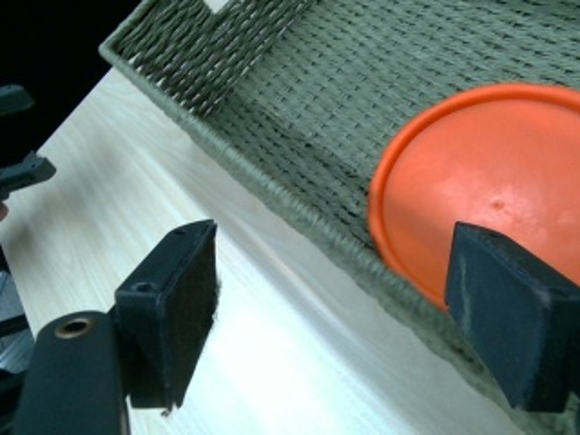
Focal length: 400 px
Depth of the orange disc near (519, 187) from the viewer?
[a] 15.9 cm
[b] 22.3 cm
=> b
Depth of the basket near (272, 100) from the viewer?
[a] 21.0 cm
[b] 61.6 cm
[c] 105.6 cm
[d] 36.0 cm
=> d
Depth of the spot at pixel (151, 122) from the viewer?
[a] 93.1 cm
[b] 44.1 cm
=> b
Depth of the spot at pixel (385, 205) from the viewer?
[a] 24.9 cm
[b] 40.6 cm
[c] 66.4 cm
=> a
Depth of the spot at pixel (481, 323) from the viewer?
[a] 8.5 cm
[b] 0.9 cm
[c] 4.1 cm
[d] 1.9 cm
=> a
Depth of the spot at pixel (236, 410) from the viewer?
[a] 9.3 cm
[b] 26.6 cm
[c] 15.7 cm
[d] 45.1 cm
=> b
